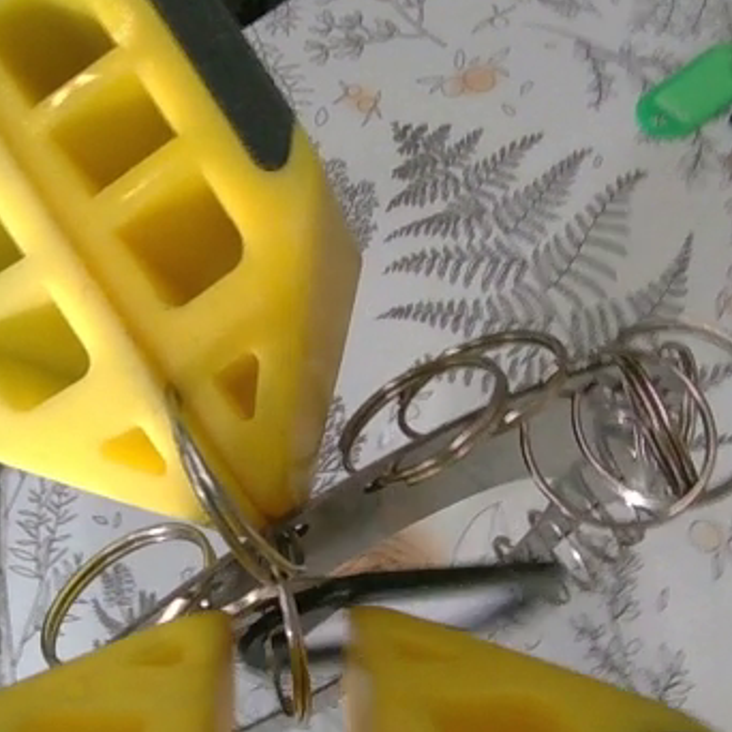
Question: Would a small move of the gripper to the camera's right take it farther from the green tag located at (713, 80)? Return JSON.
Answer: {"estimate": "no"}

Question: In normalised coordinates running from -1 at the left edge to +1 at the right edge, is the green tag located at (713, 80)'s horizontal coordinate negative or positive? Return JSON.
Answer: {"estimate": "positive"}

